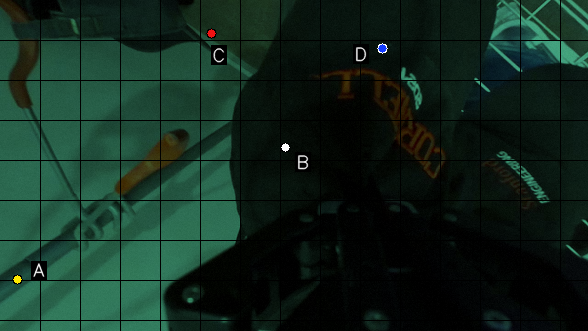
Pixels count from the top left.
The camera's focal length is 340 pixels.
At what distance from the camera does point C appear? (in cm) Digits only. 154.1
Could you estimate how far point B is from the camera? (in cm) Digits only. 16.6
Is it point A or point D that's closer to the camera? point D
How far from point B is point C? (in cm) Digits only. 154.8
